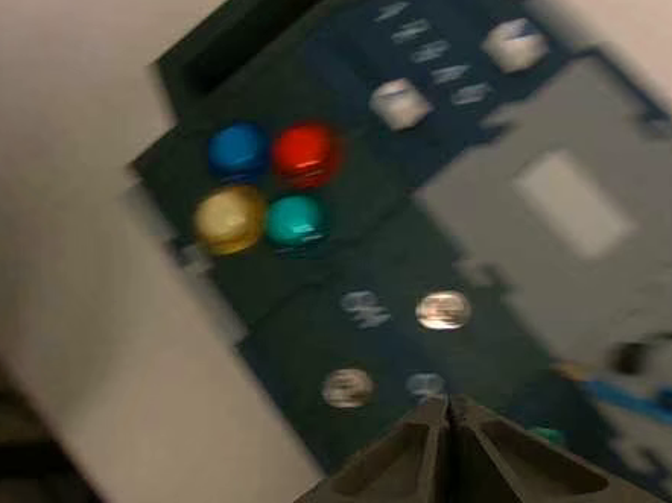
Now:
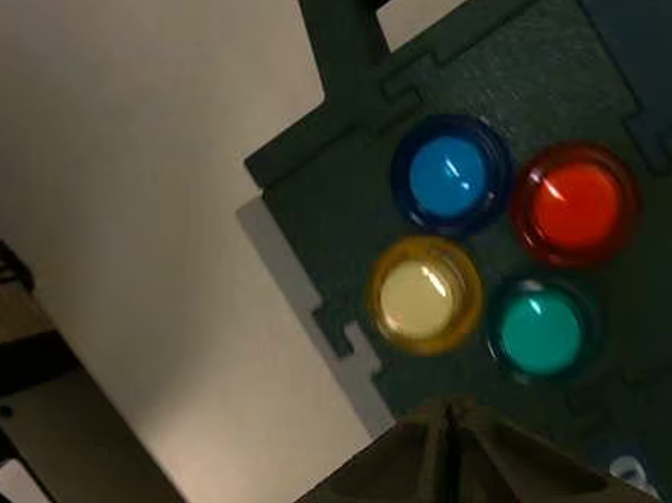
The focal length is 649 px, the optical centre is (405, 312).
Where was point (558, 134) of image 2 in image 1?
[293, 121]
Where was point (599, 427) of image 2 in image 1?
[336, 274]
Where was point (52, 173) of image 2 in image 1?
[14, 250]
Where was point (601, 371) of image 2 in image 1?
[332, 240]
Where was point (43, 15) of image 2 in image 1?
[18, 153]
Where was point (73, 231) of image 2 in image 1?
[25, 286]
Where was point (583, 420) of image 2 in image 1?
[326, 272]
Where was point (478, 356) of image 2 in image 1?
[263, 246]
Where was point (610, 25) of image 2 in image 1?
[312, 67]
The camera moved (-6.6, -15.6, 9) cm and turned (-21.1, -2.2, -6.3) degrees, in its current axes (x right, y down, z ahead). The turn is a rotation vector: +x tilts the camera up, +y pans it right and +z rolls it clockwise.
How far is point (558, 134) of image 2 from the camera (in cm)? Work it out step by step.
Match in image 1: (293, 121)
Lens distortion: small
Without the rotation = (293, 121) rotated by (21.1, 2.2, 6.3) degrees = (339, -197)
Shift in y = -197 - 134 = -331 px
Pixels from centre = -197 - 312 = -509 px
Depth = (focal length * move down - pixels from centre * move ahead) / shift = (649 * (-15.6) - (-509) * 9) / (-331) = (-10124.4 - (-4581)) / (-331) = -5543.4 / (-331) = 16.7 cm
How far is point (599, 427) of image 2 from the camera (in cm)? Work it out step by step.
Match in image 1: (336, 274)
Lens distortion: small
Without the rotation = (336, 274) rotated by (21.1, 2.2, 6.3) degrees = (375, 11)
Shift in y = 11 - 427 = -416 px
Pixels from centre = 11 - 312 = -301 px
Depth = (focal length * move down - pixels from centre * move ahead) / shift = (649 * (-15.6) - (-301) * 9) / (-416) = (-10124.4 - (-2709)) / (-416) = -7415.4 / (-416) = 17.8 cm
